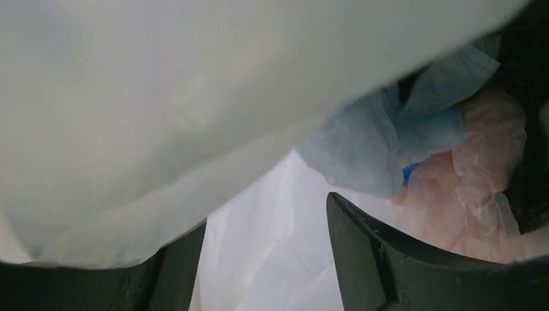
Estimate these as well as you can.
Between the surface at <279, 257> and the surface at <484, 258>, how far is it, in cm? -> 15.1 cm
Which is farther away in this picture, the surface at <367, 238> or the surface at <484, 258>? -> the surface at <484, 258>
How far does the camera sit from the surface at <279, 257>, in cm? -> 20.5 cm
